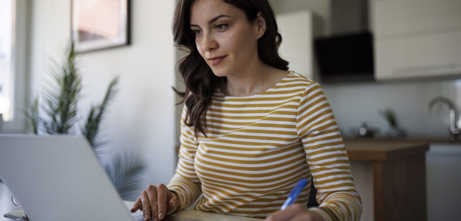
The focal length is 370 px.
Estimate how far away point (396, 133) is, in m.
3.670
